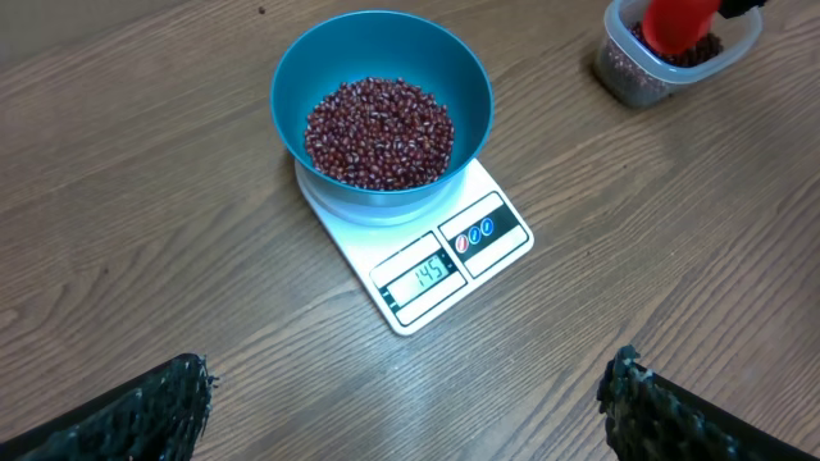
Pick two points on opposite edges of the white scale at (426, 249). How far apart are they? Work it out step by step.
Actual span ≈ 14.9 cm
Edge pixels: (344, 254), (480, 164)
Apparent span = √((480 − 344)² + (254 − 164)²) = 163 px
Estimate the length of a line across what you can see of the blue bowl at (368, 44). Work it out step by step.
Actual span ≈ 16.3 cm
Edge pixels: (309, 30), (454, 175)
Apparent span = √((454 − 309)² + (175 − 30)²) = 205 px
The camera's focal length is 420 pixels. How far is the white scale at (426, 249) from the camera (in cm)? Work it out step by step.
Depth = focal length × actual span ÷ apparent span = 420 × 14.9 ÷ 163 = 38.4 cm
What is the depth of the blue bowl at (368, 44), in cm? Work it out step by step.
Depth = focal length × actual span ÷ apparent span = 420 × 16.3 ÷ 205 = 33.4 cm
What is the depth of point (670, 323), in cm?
37.6
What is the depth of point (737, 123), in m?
0.47
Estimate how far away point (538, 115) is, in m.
0.45
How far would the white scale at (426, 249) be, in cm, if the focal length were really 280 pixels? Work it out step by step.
Depth = focal length × actual span ÷ apparent span = 280 × 14.9 ÷ 163 = 25.6 cm
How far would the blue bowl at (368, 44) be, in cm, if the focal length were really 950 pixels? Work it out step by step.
Depth = focal length × actual span ÷ apparent span = 950 × 16.3 ÷ 205 = 75.5 cm
